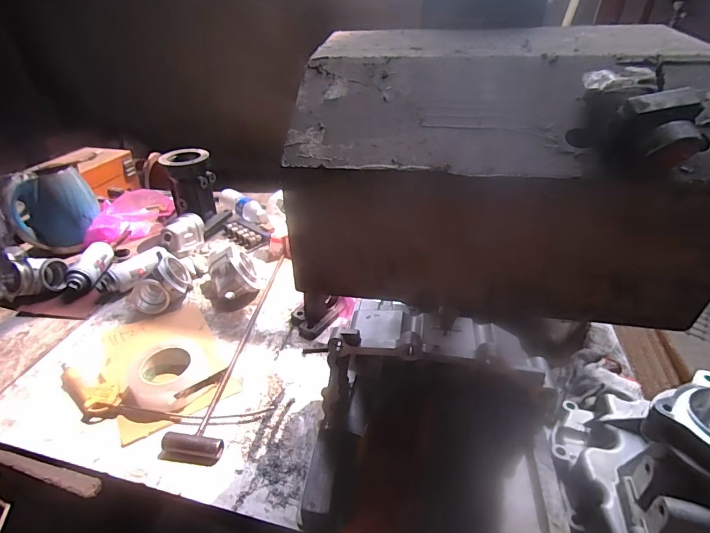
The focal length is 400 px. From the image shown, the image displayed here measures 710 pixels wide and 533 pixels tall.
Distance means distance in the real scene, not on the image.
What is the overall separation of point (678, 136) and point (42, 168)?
4.253ft

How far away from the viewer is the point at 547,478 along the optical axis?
502mm

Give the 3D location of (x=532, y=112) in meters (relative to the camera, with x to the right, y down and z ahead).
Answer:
(0.110, -0.097, 0.262)

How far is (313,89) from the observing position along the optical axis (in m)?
0.286

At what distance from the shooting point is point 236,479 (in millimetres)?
532

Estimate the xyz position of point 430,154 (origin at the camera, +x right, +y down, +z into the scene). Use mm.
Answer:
(46, -69, 252)

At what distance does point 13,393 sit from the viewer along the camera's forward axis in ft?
2.092

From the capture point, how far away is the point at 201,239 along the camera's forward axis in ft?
3.330

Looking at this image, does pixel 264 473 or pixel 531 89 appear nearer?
pixel 531 89

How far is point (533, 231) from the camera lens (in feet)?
0.845

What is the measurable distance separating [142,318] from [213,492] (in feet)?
1.368

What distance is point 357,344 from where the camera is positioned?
1.406 feet

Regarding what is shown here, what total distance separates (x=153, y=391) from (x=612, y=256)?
0.624 meters

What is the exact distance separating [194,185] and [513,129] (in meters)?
0.973

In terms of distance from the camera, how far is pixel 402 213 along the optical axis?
0.868 ft

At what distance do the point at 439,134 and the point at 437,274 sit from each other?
97mm

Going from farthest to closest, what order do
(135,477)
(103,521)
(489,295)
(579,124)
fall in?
1. (103,521)
2. (135,477)
3. (489,295)
4. (579,124)

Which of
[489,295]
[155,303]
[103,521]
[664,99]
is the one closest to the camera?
[664,99]

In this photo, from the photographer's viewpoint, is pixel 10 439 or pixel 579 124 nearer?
pixel 579 124

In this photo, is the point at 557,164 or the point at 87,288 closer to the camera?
the point at 557,164

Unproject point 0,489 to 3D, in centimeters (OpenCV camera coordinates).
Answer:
(-51.0, 32.0, 54.5)

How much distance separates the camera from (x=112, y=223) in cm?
106.4

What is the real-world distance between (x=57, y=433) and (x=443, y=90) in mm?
704
